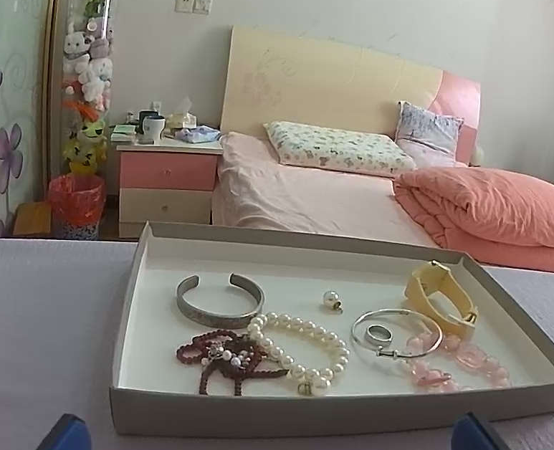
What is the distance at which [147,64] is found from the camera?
6.626 feet

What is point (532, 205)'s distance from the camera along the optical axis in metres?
1.309

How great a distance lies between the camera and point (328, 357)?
0.975ft

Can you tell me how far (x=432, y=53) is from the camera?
2.310 meters

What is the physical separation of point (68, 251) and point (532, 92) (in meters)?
3.050

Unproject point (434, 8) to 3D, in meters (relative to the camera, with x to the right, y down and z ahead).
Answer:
(0.887, -1.275, 2.208)

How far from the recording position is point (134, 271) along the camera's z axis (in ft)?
1.018

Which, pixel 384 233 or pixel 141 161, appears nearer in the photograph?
pixel 384 233

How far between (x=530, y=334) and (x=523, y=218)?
3.648 ft

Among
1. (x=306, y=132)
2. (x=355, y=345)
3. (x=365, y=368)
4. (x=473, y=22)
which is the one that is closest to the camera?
(x=365, y=368)

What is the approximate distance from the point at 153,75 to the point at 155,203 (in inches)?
26.00

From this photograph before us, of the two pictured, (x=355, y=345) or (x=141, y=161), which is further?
(x=141, y=161)

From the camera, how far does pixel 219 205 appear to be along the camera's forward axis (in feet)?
5.951

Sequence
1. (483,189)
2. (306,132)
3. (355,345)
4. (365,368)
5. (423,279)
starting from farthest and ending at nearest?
(306,132)
(483,189)
(423,279)
(355,345)
(365,368)

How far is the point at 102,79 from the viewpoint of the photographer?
6.016 feet

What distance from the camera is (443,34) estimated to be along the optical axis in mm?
2276

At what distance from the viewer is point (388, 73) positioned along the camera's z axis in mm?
2241

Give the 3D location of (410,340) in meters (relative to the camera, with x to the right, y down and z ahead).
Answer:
(0.101, 0.085, 0.313)

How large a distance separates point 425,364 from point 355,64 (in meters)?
2.147

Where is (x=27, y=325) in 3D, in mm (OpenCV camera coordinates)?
(-178, 66, 272)

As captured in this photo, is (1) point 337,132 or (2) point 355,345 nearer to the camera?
(2) point 355,345

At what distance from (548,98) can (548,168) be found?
53.4cm

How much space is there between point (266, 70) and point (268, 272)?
74.72 inches
